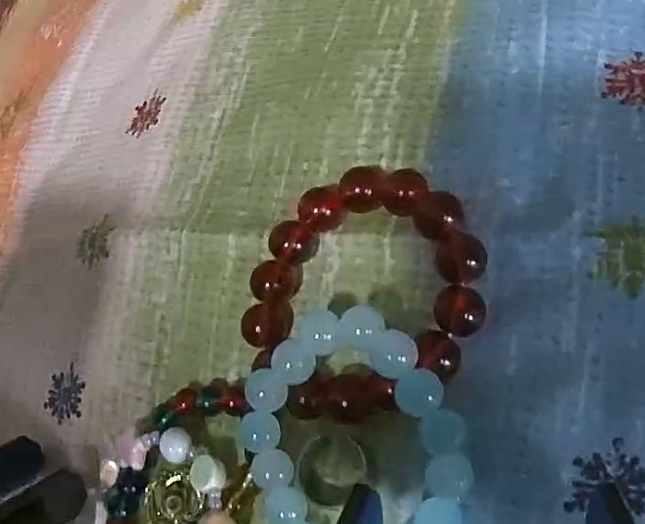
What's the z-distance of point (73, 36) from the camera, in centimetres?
30.4
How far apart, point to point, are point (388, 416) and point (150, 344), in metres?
0.089
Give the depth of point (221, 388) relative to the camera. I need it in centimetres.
16.9
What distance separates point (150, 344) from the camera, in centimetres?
18.7
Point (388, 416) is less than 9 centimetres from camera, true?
No
